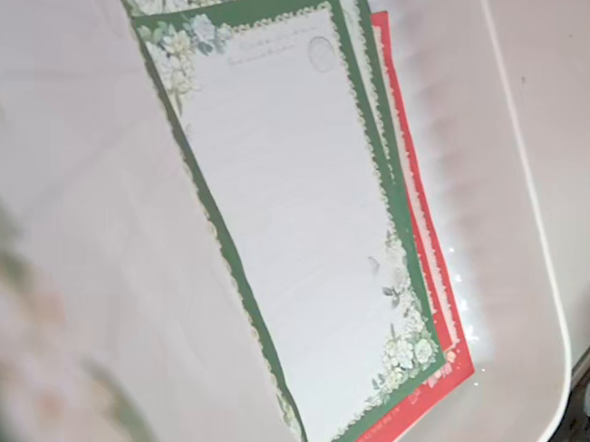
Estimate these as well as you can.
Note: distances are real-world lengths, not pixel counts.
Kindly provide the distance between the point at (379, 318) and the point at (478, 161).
12.4 cm.
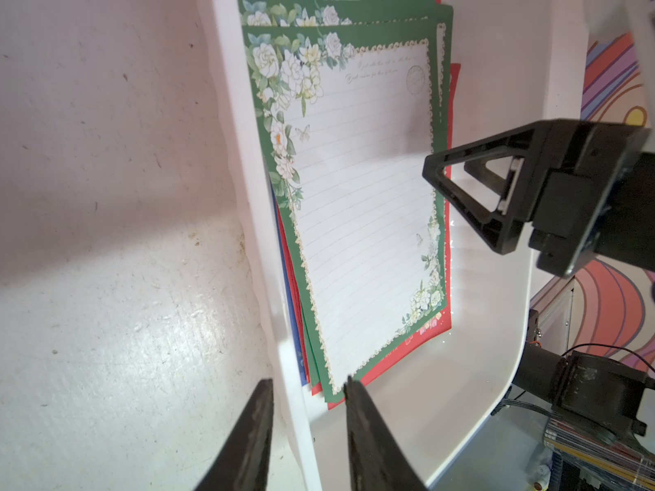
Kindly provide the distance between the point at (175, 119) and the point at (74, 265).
8.2 cm.
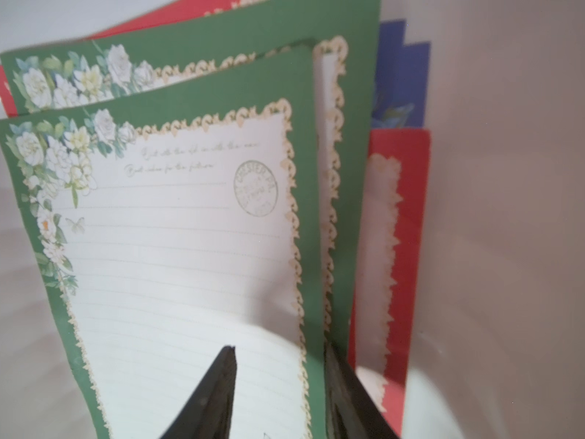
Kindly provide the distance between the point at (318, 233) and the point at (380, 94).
4.6 cm.
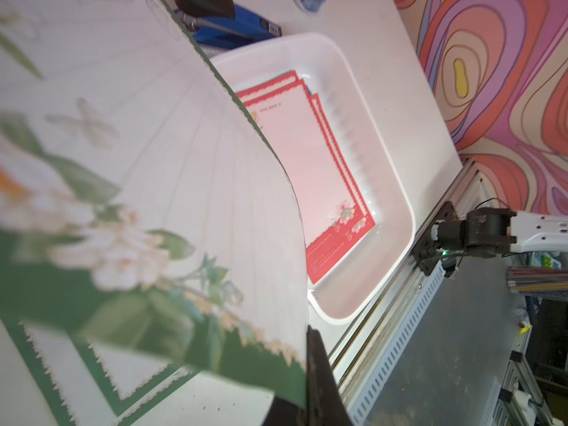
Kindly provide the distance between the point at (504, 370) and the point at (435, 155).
58.5 cm.
